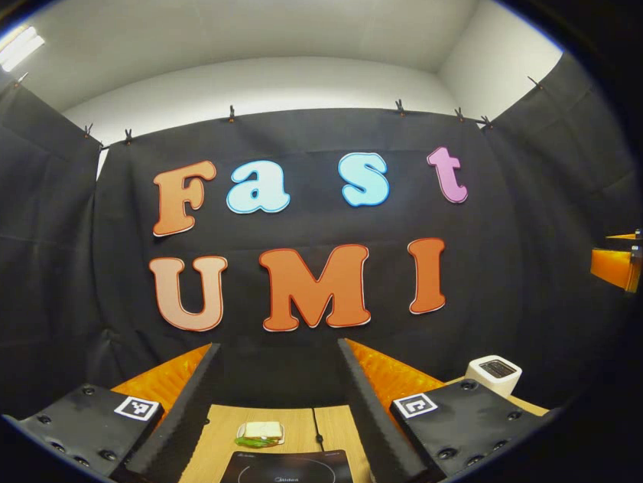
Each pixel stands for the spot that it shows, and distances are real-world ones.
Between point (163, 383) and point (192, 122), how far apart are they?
1.234m

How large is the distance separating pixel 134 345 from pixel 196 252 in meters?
0.519

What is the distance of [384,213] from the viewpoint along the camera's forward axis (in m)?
0.807

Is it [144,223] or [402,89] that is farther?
[402,89]

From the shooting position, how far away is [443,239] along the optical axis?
79.9cm

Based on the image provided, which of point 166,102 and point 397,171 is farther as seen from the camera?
point 166,102

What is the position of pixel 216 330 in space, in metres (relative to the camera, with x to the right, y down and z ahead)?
(-0.335, 0.344, 0.704)

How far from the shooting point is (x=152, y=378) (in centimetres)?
8.2

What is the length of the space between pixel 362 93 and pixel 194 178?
1568 mm

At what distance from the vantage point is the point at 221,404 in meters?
0.656

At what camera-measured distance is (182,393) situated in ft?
0.251

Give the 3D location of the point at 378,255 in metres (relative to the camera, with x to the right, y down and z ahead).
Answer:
(0.189, 0.051, 0.777)

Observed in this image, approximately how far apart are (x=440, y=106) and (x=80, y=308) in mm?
2776

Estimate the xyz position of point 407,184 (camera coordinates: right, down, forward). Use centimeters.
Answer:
(32.5, -23.3, 83.6)

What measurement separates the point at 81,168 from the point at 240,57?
1.962 metres

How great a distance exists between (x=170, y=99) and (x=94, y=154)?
1.160 metres

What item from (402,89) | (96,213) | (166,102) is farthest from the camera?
(402,89)

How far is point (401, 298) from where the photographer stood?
0.762 metres

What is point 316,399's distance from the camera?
688mm

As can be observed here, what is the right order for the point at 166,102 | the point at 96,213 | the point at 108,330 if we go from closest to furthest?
the point at 108,330 < the point at 96,213 < the point at 166,102

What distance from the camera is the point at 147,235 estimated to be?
2.436 ft

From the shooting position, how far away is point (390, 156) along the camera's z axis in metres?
0.864

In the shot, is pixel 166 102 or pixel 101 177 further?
pixel 166 102
